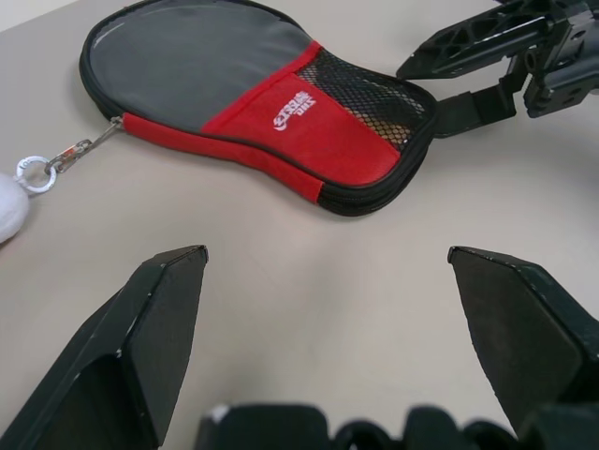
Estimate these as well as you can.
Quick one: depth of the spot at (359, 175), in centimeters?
The camera is 22.3 cm from the spot at (359, 175).

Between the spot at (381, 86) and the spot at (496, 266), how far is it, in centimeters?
I'd say 21.9 cm.

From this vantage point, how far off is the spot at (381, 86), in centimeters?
Looks like 27.0 cm.

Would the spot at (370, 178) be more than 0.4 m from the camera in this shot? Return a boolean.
False

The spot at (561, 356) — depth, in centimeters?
The depth is 6.2 cm.

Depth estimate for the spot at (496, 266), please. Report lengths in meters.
The spot at (496, 266) sits about 0.082 m away.

